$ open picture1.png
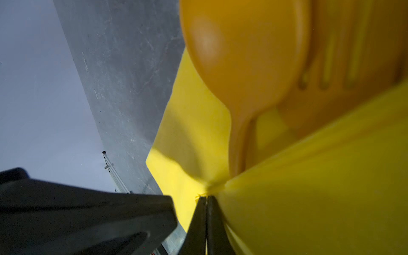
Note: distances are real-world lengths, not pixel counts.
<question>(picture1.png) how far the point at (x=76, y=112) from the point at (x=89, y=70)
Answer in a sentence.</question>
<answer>I get 236 mm.</answer>
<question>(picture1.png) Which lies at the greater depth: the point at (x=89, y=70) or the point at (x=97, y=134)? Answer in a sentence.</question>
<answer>The farther one is the point at (x=97, y=134).</answer>
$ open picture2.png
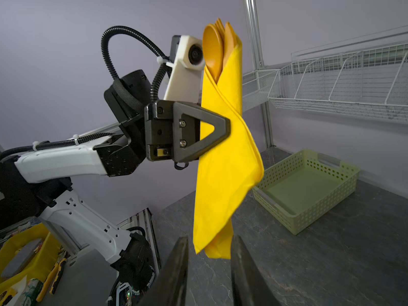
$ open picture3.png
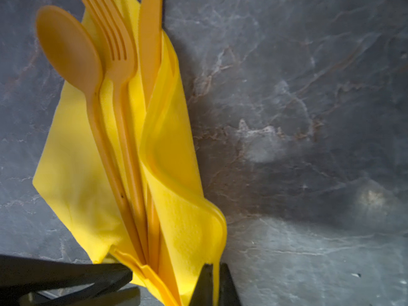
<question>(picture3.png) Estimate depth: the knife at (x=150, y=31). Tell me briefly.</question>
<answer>112 mm, roughly.</answer>
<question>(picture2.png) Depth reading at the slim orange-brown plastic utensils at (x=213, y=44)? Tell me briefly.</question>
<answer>163 mm.</answer>
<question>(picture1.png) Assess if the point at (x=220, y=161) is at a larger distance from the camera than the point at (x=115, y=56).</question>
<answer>no</answer>
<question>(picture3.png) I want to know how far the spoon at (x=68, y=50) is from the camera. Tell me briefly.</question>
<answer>Approximately 133 mm.</answer>
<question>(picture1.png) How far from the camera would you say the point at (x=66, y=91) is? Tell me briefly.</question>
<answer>About 387 mm.</answer>
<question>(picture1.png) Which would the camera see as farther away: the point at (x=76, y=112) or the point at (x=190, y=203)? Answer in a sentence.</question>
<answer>The point at (x=76, y=112) is further away.</answer>
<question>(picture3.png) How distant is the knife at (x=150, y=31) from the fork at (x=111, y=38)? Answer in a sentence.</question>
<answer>It's about 27 mm.</answer>
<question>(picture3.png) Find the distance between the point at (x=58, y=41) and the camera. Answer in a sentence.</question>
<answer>I'd say 133 mm.</answer>
